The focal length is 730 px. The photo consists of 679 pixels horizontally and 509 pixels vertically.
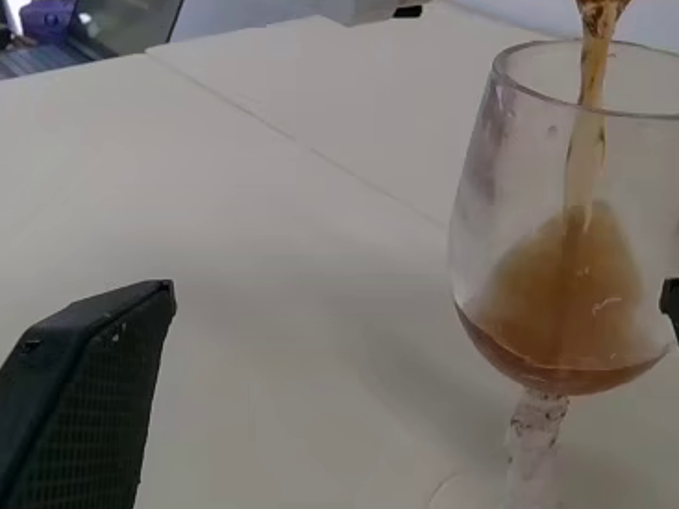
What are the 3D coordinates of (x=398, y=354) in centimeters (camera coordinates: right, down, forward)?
(2.7, 4.6, 33.9)

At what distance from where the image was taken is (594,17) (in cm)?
16.7

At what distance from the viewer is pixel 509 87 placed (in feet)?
0.521

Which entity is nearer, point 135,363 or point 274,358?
point 135,363

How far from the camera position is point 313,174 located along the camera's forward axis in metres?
0.499

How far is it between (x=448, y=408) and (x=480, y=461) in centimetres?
3.0

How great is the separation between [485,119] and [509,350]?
0.192 feet

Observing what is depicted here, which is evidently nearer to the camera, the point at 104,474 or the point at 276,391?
the point at 104,474

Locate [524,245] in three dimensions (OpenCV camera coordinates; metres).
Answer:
(0.044, -0.002, 0.174)

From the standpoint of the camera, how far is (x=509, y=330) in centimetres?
18.3

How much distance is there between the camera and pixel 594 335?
0.174 m

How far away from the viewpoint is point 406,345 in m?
0.344

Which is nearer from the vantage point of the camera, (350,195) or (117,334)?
(117,334)

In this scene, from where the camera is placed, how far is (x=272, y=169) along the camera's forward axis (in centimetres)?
50.3

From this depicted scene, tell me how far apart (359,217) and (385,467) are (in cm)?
19.5

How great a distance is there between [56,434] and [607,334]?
14.0 cm

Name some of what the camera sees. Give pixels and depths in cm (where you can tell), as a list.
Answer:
- drink [589, 50]: 17.0 cm
- wine glass [574, 328]

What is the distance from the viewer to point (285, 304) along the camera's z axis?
37.0cm
